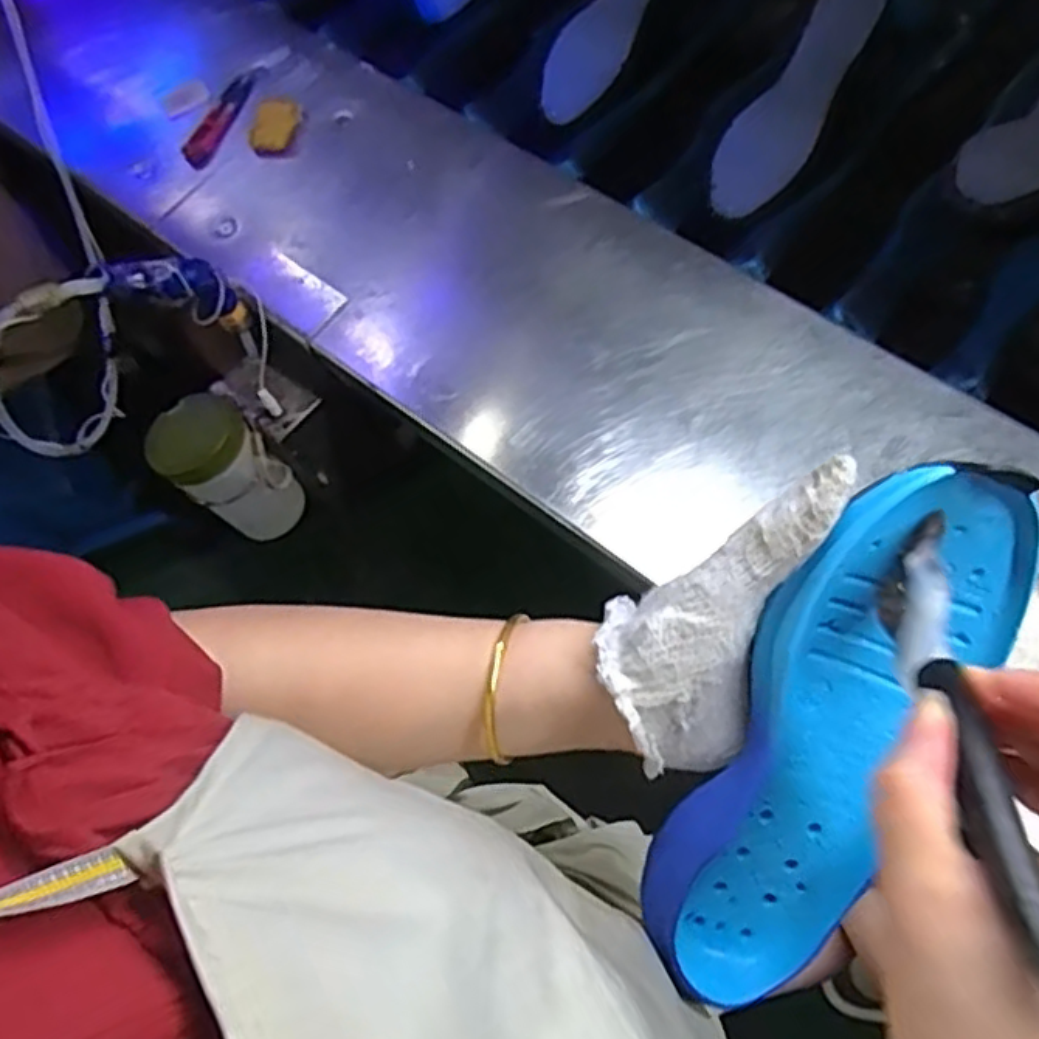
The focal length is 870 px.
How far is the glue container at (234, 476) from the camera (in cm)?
71.7
